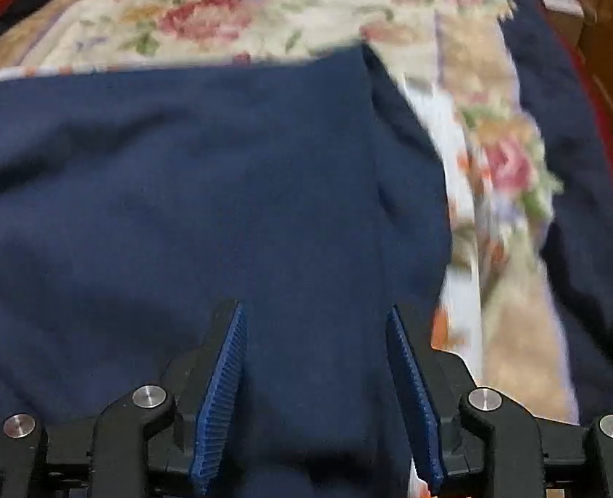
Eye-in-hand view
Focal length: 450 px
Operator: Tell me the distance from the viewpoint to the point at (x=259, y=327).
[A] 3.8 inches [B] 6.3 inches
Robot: B
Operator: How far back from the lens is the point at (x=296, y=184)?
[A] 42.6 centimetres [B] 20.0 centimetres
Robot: B
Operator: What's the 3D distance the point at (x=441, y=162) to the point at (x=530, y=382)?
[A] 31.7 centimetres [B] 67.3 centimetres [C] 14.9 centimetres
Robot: A
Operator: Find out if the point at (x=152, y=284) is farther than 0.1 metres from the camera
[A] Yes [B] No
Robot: A
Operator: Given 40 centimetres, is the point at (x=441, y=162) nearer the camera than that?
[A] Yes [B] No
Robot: A
